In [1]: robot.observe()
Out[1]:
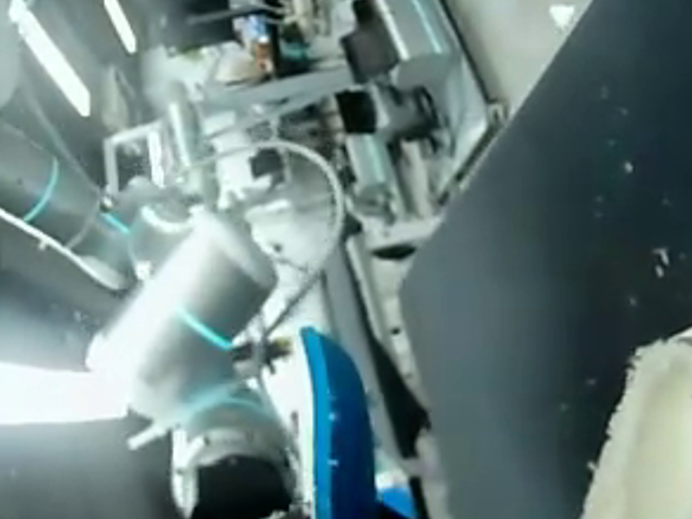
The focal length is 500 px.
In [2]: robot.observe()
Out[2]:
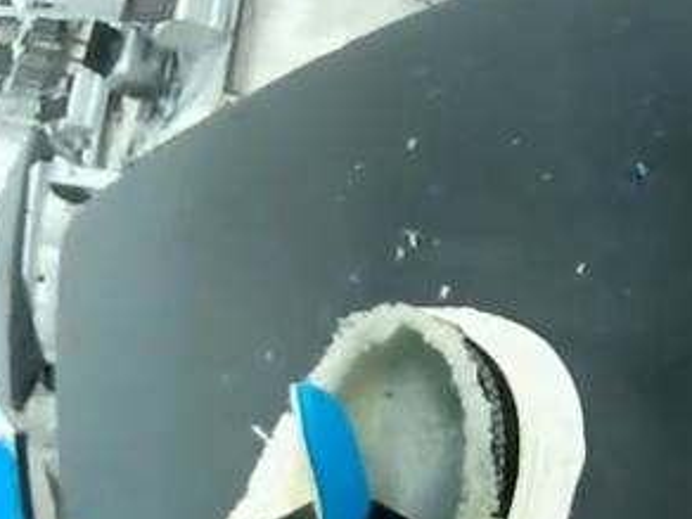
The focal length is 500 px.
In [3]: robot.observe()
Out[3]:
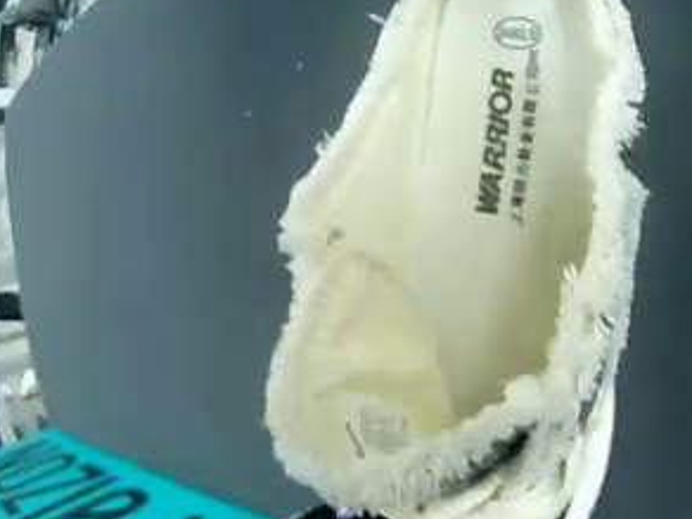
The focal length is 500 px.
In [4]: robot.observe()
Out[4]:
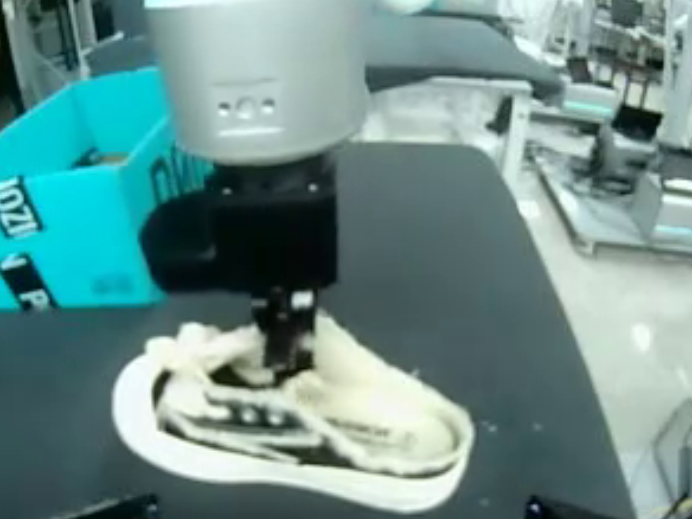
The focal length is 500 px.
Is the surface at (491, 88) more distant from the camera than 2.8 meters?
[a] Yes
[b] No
b
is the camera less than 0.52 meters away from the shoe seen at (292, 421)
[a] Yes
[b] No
a
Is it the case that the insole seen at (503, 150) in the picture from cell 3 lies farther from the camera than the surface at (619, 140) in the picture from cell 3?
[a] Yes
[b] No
a
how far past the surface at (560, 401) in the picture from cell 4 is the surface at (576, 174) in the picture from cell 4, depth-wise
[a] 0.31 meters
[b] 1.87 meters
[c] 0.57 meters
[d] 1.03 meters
b
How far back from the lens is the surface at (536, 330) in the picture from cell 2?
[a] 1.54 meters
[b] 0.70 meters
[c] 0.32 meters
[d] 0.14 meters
d
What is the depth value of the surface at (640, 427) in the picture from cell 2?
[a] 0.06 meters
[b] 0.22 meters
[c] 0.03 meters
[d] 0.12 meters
d
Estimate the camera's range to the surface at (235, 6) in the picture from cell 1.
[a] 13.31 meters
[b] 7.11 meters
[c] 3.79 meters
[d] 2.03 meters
d
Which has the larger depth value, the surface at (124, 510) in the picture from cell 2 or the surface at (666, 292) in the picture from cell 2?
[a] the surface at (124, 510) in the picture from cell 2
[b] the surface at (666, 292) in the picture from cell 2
a
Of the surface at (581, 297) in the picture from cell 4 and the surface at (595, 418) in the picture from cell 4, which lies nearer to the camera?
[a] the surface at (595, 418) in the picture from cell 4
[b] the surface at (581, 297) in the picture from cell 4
a
